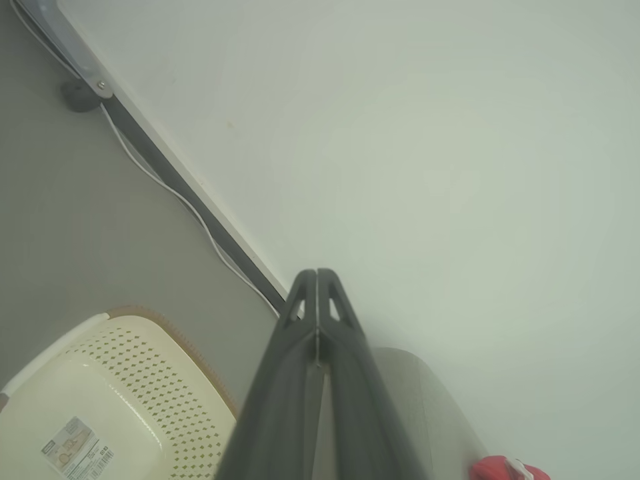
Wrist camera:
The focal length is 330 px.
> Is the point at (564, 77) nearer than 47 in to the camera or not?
Yes
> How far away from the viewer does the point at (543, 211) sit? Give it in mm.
Roughly 637 mm
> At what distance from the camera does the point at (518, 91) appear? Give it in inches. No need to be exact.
Roughly 21 in
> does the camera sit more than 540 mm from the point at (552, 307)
Yes
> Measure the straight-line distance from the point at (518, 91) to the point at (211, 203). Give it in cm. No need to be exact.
Roughly 64 cm
